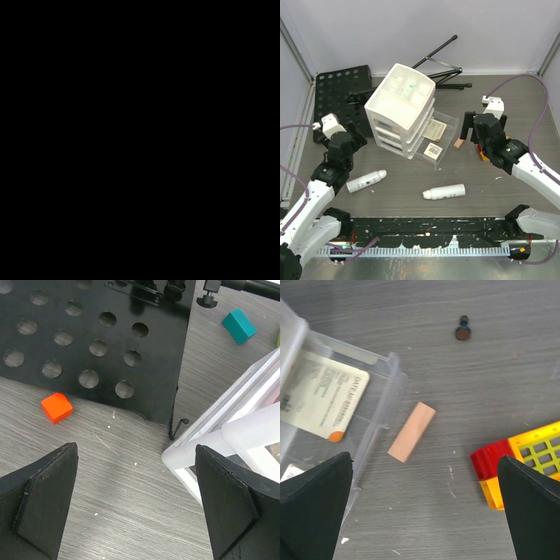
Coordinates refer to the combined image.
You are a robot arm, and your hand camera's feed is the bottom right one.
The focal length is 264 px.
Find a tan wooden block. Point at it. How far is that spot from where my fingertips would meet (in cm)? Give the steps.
Where the fingertips would meet: pixel (423, 461), depth ~ 14.9 cm
Tan wooden block: pixel (412, 431), depth ~ 32.0 cm
Ahead = object depth - fingertip depth = 32.0 - 14.9 = 17.1 cm
Right of the fingertips ~ -1.6 cm
Down from the fingertips ~ -1.5 cm
Distance = sqrt(ahead**2 + right**2 + down**2) = sqrt(17.1**2 + (-1.6)**2 + (-1.5)**2) = 17.2 cm
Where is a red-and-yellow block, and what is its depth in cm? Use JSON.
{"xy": [542, 456], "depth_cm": 31.1}
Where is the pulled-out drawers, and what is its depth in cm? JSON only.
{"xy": [363, 422], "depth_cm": 33.9}
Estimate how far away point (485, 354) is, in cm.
34.4
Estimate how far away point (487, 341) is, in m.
0.347
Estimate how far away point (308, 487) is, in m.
0.096
